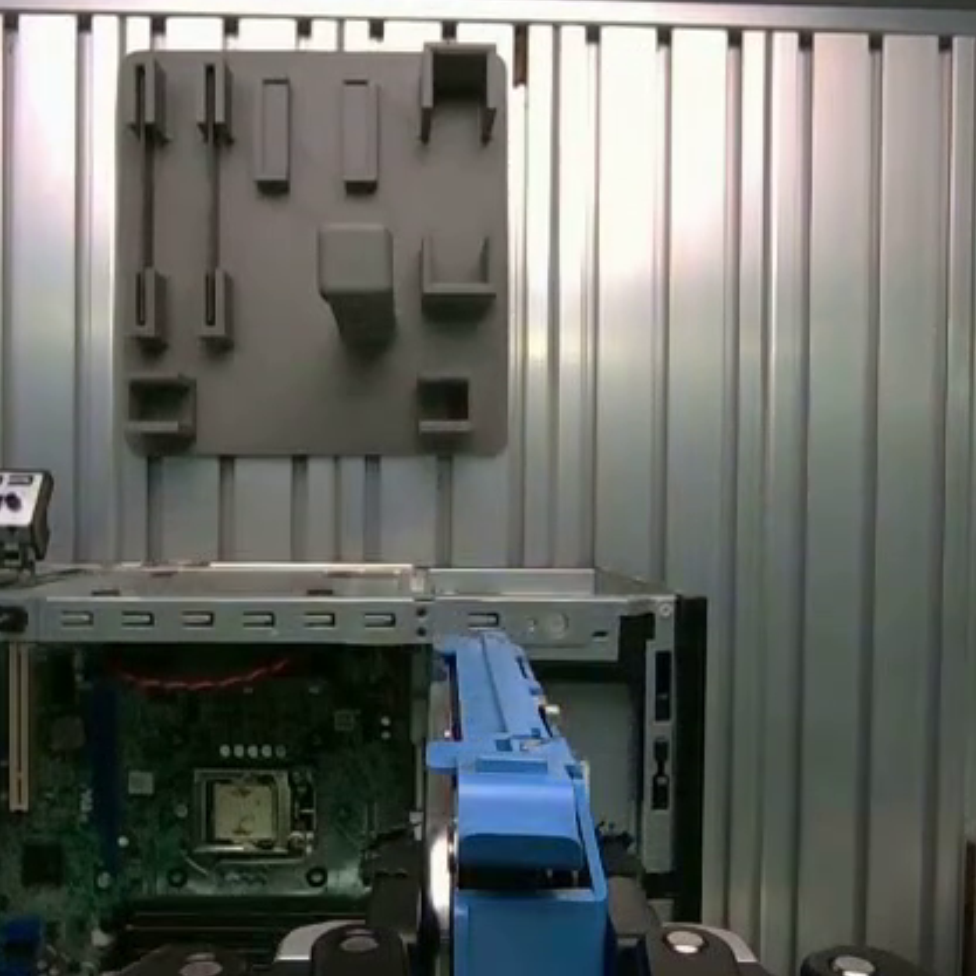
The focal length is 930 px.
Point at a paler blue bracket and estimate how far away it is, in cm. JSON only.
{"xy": [530, 885], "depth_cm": 13.1}
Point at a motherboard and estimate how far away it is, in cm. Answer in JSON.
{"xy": [155, 794], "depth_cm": 49.0}
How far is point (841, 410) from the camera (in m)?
0.517
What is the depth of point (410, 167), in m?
0.498
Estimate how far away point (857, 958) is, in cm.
10.9
